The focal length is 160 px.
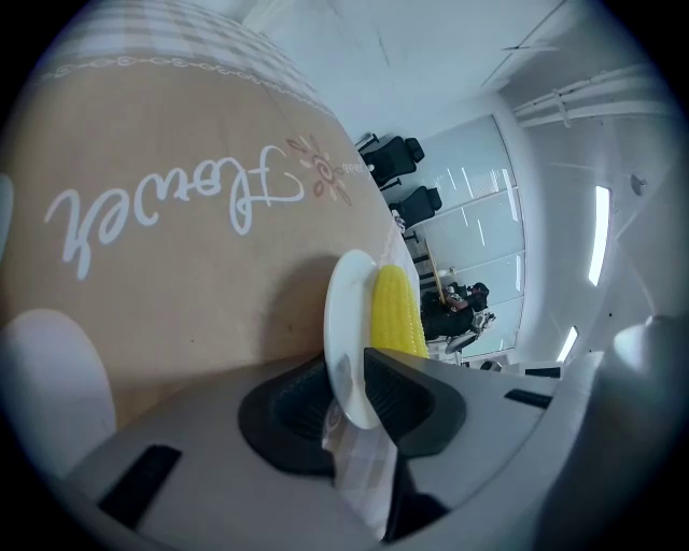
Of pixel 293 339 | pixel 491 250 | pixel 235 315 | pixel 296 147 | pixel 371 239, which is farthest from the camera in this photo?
pixel 491 250

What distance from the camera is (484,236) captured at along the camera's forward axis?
6.718 ft

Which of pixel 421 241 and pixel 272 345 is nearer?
pixel 272 345

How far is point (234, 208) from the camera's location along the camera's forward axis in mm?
76

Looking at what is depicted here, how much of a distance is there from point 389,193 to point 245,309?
252.9 cm

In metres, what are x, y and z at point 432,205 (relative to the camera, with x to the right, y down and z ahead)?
(1.164, -0.942, 2.016)

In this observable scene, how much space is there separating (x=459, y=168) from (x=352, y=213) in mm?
2500

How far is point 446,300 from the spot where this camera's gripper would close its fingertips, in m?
2.437

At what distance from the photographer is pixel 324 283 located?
0.123 m

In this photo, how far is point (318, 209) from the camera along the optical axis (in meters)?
0.143

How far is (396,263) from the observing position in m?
0.311

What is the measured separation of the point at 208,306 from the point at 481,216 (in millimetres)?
2884

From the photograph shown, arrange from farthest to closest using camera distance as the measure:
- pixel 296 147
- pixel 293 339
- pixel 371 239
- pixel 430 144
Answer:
1. pixel 430 144
2. pixel 371 239
3. pixel 296 147
4. pixel 293 339

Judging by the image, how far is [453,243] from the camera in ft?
7.498

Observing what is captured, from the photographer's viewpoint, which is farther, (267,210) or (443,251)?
(443,251)

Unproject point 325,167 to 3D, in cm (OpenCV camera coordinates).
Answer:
(-2.9, -13.3, 18.2)

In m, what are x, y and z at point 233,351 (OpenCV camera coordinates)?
(-0.050, 0.035, 0.058)

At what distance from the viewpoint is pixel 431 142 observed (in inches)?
65.01

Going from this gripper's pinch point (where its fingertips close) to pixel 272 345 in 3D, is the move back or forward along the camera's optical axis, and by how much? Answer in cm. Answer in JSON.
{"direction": "back", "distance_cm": 3.5}

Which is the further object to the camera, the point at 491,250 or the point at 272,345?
the point at 491,250

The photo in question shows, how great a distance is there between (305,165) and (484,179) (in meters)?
2.706

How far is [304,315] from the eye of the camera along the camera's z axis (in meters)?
0.098

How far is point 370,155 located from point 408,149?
49.8 centimetres

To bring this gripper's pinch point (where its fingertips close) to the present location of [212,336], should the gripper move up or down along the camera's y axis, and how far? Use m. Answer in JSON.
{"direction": "up", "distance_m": 0.027}

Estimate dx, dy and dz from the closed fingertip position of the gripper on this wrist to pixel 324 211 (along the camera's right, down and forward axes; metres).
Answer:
(-0.031, -0.113, 0.041)

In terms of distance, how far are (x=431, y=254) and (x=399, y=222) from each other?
22.95 inches

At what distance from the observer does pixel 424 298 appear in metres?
2.770
